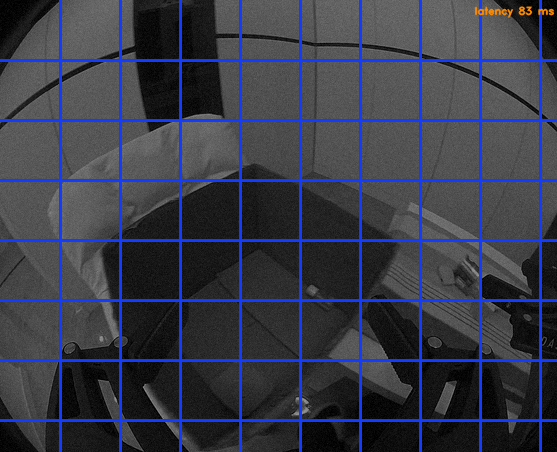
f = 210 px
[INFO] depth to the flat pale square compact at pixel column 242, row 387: 265 millimeters
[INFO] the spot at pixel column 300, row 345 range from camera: 337 millimeters
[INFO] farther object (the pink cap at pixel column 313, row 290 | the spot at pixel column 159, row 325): the pink cap at pixel column 313, row 290
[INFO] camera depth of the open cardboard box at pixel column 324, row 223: 317 millimeters
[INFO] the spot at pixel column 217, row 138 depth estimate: 479 millimeters
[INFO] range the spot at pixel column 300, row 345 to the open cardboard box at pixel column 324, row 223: 215 millimeters
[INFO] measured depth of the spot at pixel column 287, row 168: 1445 millimeters
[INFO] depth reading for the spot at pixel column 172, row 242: 315 millimeters
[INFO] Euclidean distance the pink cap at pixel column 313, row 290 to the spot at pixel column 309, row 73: 1378 millimeters
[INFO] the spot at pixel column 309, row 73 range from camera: 1108 millimeters
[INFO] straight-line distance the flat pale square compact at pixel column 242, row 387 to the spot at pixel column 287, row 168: 1379 millimeters
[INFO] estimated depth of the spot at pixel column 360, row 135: 1213 millimeters
